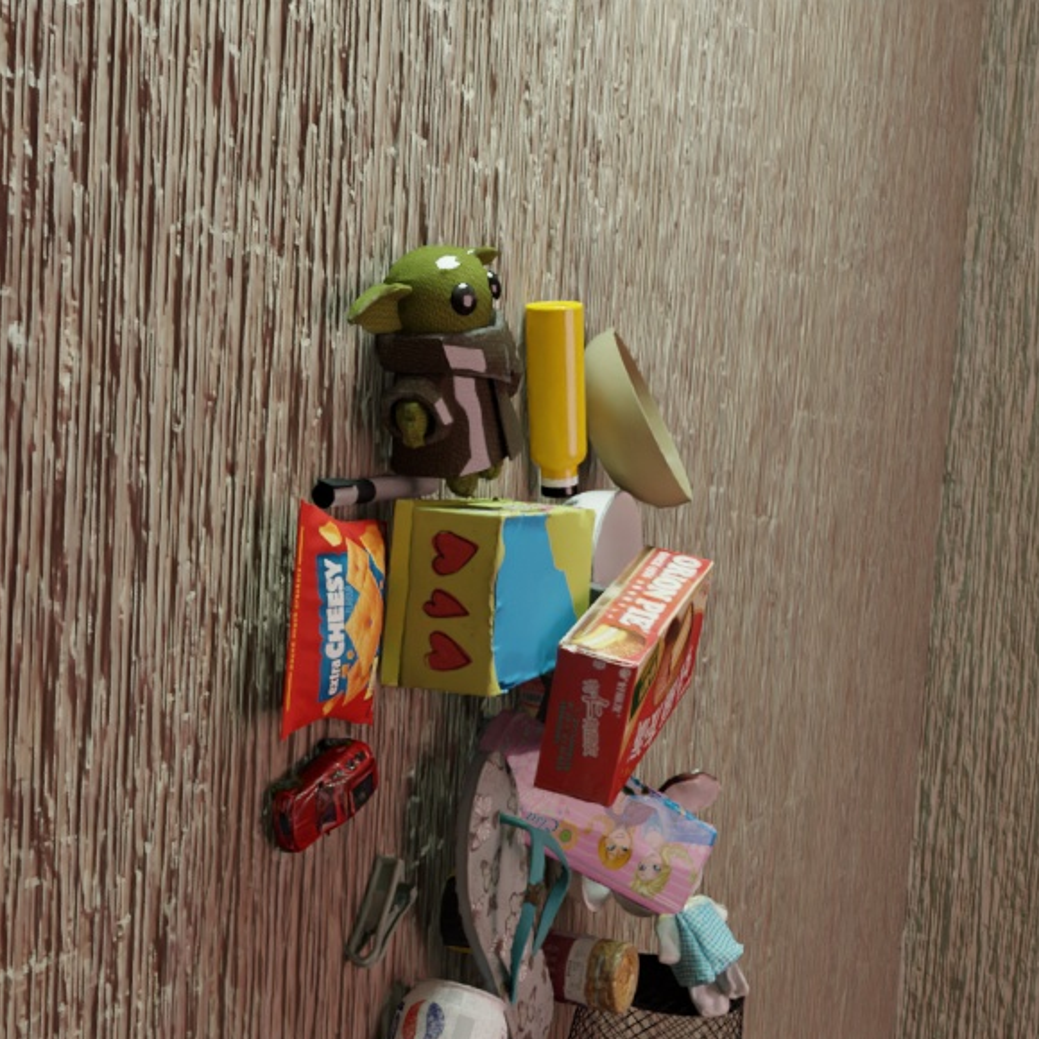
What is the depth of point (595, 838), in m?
1.23
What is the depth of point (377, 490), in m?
1.02
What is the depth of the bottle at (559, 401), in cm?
123.8
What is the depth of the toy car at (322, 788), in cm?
98.0
